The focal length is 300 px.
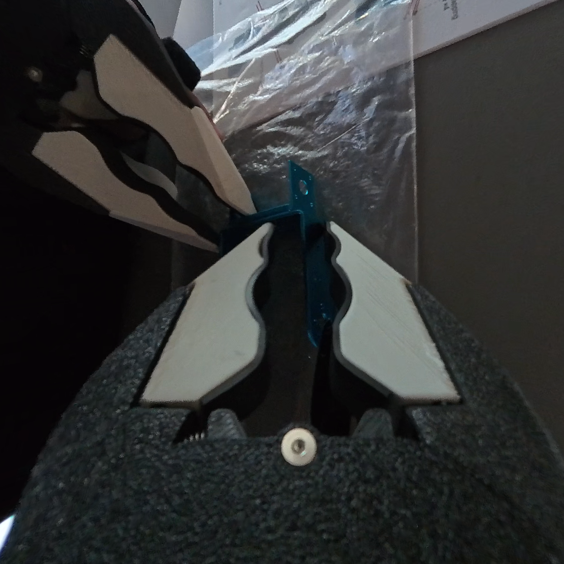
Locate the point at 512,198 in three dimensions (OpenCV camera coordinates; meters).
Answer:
(0.091, -0.034, 0.109)

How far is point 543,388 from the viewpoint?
0.345 ft

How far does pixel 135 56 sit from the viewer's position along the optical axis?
0.415ft

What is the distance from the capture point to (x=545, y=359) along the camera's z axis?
0.105 m

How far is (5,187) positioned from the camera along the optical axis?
0.654 ft

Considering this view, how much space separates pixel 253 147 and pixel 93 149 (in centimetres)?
8.8

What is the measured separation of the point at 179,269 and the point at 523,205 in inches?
8.31

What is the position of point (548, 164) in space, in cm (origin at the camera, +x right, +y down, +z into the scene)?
(10.1, -4.5, 10.2)

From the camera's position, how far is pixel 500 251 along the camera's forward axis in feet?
0.368

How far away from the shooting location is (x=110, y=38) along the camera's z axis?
123 mm

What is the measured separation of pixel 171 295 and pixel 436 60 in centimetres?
15.2

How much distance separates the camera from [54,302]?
23.4 centimetres

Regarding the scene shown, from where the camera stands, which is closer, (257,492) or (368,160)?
(257,492)

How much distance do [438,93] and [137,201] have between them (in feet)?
0.510

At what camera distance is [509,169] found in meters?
0.110

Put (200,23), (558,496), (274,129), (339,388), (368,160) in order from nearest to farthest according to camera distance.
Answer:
(558,496)
(339,388)
(368,160)
(274,129)
(200,23)

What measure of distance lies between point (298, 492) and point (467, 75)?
0.527 ft

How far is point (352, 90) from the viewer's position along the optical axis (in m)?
0.149

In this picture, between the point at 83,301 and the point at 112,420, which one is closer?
the point at 112,420

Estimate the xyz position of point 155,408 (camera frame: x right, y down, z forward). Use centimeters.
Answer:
(-2.6, 2.6, 6.6)

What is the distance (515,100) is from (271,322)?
0.155m

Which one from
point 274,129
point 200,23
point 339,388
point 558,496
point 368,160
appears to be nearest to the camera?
point 558,496

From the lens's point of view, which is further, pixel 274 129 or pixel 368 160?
pixel 274 129
